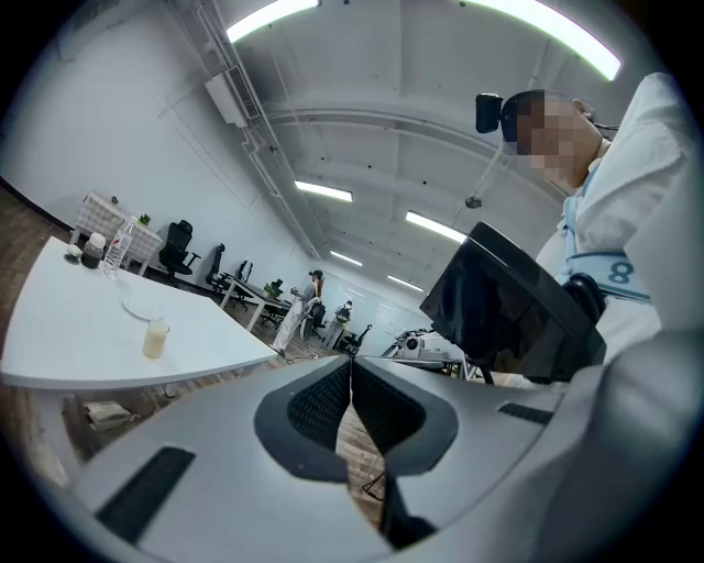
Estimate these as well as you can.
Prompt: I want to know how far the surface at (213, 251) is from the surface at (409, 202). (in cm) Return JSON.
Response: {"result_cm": 414.4}

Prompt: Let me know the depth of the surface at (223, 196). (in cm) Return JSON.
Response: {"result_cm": 261.7}

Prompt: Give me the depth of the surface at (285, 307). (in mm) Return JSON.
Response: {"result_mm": 2974}

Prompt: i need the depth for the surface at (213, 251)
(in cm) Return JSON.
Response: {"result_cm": 284.3}

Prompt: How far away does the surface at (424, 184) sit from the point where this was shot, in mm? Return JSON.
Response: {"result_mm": 2556}

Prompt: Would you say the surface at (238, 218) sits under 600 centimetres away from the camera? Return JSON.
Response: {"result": true}

